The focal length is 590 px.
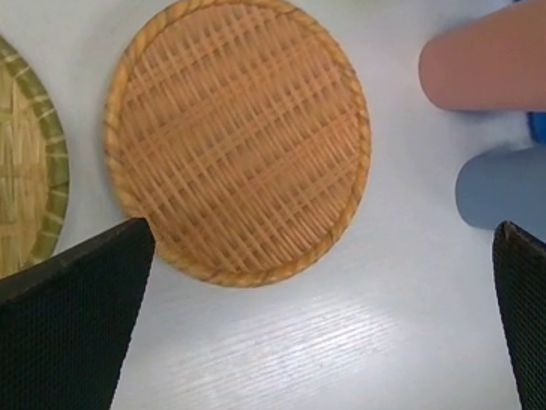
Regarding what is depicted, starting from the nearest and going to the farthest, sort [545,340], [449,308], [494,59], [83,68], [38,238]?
1. [545,340]
2. [38,238]
3. [83,68]
4. [494,59]
5. [449,308]

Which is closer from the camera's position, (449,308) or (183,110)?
(183,110)

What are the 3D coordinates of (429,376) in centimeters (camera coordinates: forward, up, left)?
(46.6, -13.6, -12.5)

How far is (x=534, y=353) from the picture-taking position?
11.1 centimetres

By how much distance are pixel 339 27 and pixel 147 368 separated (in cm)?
25.5

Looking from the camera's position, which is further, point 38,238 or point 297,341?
point 297,341

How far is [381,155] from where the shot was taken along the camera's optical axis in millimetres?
433

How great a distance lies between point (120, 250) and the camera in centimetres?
13.3

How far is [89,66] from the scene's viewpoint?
32.6 cm

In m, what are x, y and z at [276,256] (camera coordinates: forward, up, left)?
(0.369, -0.031, -0.003)

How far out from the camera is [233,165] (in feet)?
1.187

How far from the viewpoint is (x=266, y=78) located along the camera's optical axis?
1.210ft

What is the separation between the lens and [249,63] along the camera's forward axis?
1.186ft

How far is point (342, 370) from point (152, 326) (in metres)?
0.146

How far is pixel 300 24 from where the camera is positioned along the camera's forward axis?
370 millimetres

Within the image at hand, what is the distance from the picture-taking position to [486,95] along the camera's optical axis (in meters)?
0.400

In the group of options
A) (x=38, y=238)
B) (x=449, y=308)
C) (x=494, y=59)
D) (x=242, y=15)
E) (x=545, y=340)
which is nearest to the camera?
(x=545, y=340)

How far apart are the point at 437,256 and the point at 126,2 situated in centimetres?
29.5

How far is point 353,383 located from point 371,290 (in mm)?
67

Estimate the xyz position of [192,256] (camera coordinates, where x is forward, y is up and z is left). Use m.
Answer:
(0.339, -0.028, 0.044)

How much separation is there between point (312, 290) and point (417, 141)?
14.5 cm

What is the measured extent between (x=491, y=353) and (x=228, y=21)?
0.358 meters

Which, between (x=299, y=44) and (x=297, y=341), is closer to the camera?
(x=299, y=44)
